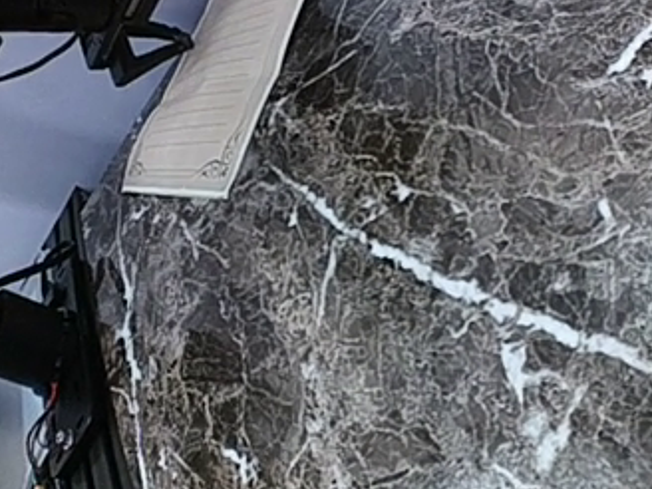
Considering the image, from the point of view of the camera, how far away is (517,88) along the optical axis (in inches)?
9.63

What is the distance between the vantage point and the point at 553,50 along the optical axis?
238mm

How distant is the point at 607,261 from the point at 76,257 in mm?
465

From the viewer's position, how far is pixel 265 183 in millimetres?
361

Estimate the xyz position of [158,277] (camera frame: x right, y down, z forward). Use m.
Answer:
(-0.106, 0.021, 0.421)

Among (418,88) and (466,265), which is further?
(418,88)

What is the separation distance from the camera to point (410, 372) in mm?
233

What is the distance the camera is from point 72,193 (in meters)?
0.644

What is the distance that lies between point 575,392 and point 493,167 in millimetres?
91

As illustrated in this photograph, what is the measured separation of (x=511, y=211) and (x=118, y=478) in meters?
0.274

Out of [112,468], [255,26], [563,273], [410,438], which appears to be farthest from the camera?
[255,26]

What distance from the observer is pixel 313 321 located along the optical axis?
0.285 m

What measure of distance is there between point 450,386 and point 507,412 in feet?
0.084

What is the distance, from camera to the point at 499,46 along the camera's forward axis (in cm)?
26.2

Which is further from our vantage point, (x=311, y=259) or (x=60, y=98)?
(x=60, y=98)

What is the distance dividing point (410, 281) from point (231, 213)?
155 mm

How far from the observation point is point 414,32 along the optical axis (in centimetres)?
31.0

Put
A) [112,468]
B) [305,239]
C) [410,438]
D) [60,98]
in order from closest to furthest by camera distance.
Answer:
[410,438] < [305,239] < [112,468] < [60,98]

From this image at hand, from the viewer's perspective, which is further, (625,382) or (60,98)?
(60,98)

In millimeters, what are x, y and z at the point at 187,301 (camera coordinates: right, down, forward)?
(-78, 32, 378)

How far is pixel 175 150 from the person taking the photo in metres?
0.475

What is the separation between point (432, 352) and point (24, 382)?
34.4cm

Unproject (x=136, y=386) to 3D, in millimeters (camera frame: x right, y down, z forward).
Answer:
(-113, 84, 388)
